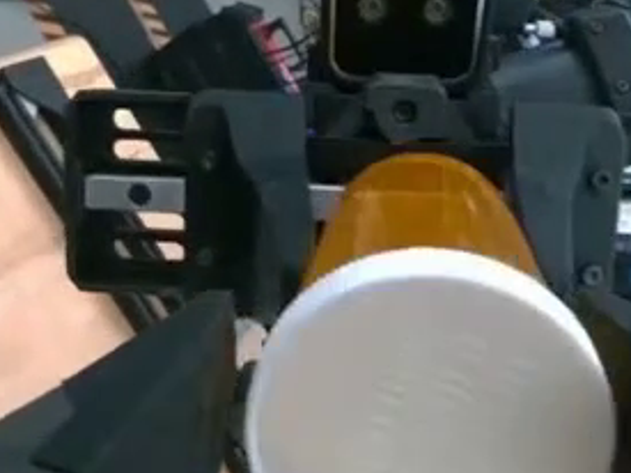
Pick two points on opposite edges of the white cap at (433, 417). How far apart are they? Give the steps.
Real span ~ 4.2 cm
Endpoints: (246, 417), (613, 417)
Apparent span = 613 - 246 = 367 px
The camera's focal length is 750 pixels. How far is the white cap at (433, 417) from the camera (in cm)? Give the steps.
Depth = focal length * real span / apparent span = 750 * 4.2 / 367 = 8.6 cm
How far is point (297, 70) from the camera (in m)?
2.42
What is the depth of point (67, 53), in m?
0.75
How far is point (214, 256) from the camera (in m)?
0.19
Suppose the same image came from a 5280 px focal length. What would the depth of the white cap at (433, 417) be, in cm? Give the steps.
Depth = focal length * real span / apparent span = 5280 * 4.2 / 367 = 60.4 cm
